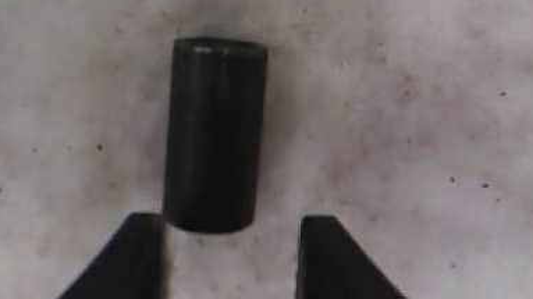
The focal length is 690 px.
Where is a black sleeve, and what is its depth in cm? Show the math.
Location: (216, 132)
Endpoints: (208, 234), (221, 38)
Size in pixels = √((221 − 208)² + (234 − 38)²) = 196 px
Physical size ≈ 3.6 cm
Depth = focal length × physical size ÷ size in pixels = 690 × 3.6 ÷ 196 = 12.7 cm
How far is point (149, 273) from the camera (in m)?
0.095
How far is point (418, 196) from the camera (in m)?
0.143
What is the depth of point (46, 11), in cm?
13.0
